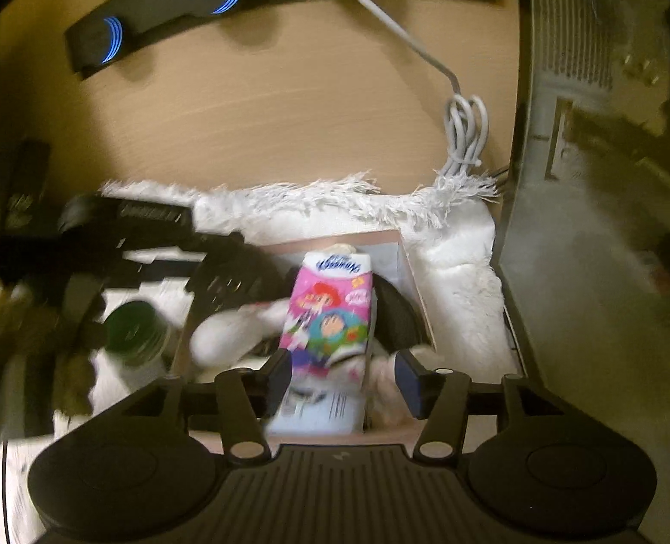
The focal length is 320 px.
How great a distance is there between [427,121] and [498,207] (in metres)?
0.118

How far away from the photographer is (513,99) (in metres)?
0.263

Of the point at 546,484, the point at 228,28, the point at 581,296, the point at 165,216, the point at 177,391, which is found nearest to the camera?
the point at 546,484

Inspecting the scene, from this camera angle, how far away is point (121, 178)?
1.118ft

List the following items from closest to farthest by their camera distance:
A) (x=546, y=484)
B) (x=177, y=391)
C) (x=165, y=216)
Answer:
(x=546, y=484)
(x=177, y=391)
(x=165, y=216)

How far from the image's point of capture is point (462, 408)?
0.072 meters

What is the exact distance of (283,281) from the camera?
0.253 metres

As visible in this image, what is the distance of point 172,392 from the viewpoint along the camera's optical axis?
7.3 cm

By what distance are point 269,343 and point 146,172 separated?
0.936 ft

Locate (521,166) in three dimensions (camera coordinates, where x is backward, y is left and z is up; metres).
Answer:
(-0.233, -0.160, 0.093)

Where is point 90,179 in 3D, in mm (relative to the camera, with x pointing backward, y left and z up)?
(-335, 339, 132)

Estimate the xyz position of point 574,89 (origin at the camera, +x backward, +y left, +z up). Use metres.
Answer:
(-0.178, -0.197, 0.156)

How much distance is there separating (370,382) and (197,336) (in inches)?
4.81

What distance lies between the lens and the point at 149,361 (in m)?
0.218

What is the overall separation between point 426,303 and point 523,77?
0.228 meters

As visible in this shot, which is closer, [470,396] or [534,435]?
[534,435]

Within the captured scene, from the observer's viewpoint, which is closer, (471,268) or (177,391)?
(177,391)

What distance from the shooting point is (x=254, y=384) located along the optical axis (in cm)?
9.7

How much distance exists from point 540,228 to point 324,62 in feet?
0.829

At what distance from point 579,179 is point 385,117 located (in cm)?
19.7

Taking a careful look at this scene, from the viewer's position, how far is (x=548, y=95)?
0.185 metres

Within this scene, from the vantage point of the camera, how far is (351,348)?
0.193 m

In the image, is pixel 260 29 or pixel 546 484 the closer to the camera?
pixel 546 484
